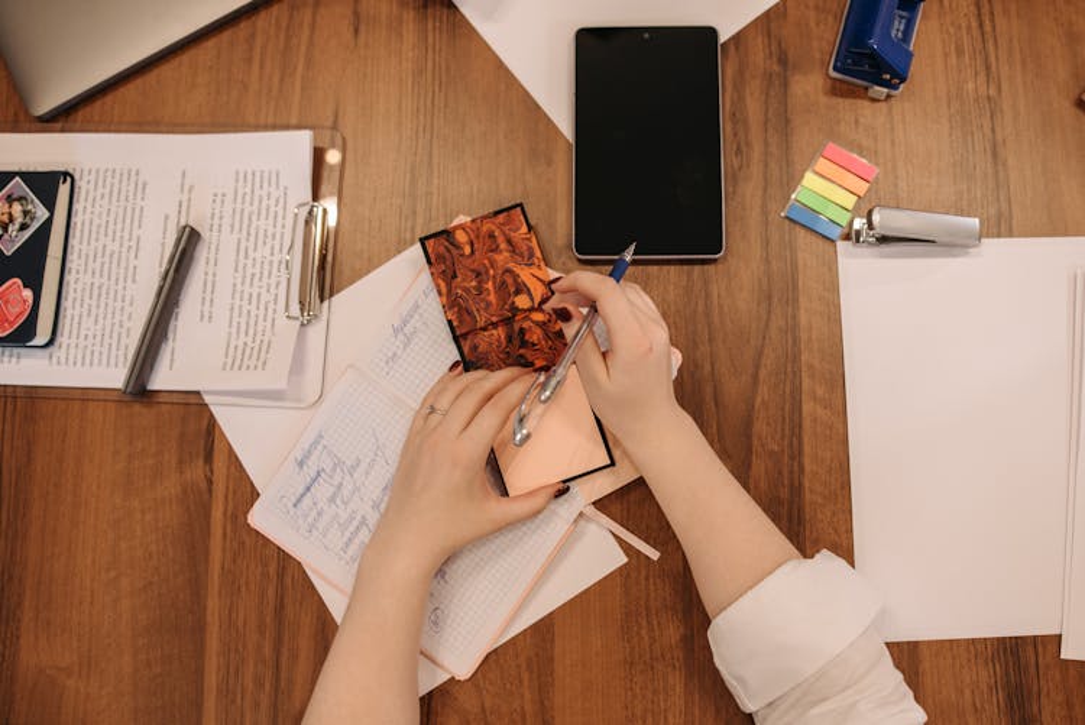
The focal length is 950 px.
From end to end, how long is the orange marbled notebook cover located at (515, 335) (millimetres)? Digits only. 204
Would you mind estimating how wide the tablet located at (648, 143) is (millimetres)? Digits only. 107
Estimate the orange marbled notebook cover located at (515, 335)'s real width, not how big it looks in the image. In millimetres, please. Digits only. 75
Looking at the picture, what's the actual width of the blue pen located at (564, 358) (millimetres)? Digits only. 9
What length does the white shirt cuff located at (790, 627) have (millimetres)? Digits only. 111
